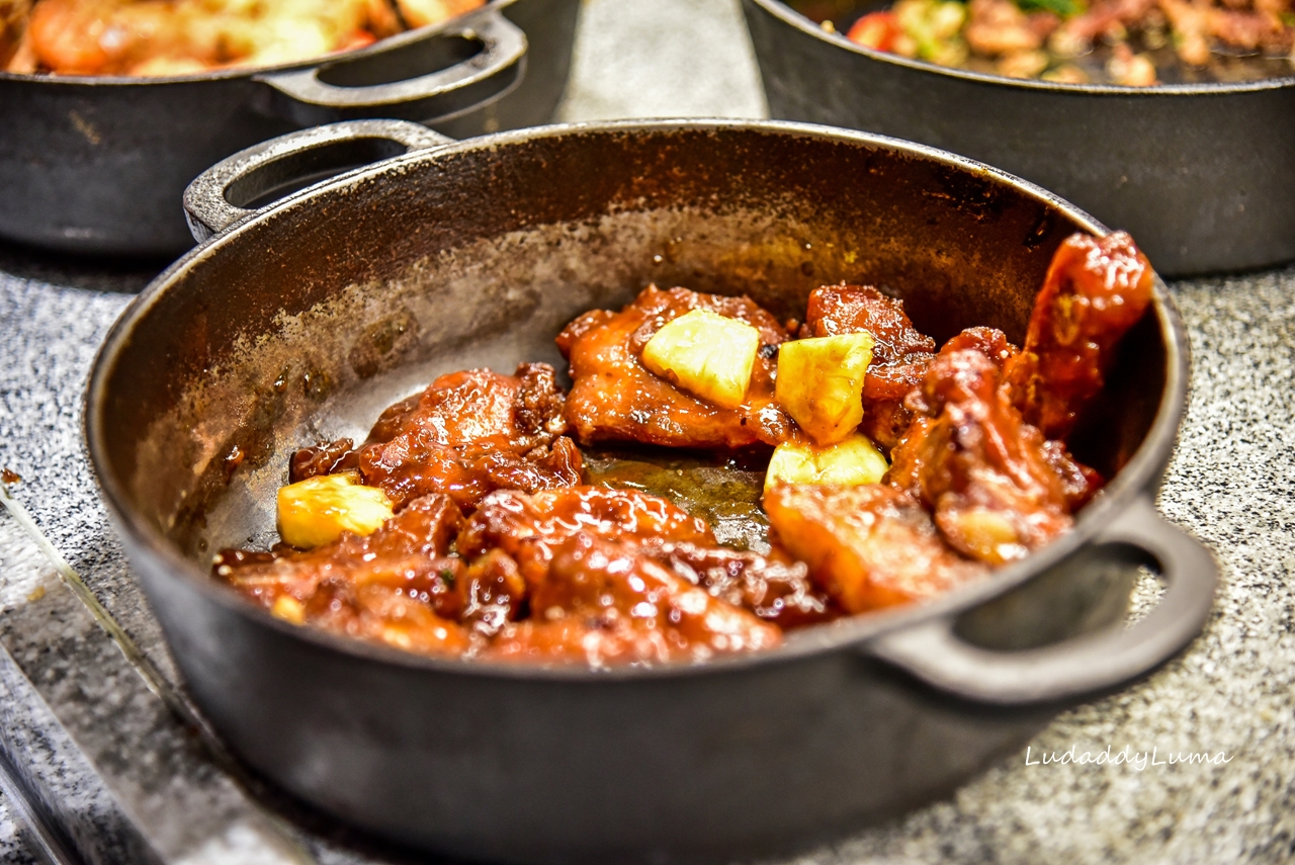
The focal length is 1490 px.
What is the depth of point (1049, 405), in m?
0.420
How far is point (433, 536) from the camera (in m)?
0.422
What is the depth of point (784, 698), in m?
0.315
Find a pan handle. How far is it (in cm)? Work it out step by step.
Position in the image: (1078, 652)
Edges: (929, 683), (1216, 577)
Size in pixels = sqrt((1216 - 929)^2 + (683 - 577)^2) = 306 px
True size ≈ 6.5 cm
Depth = focal length * true size / size in pixels = 1490 * 6.5 / 306 = 31.7 cm
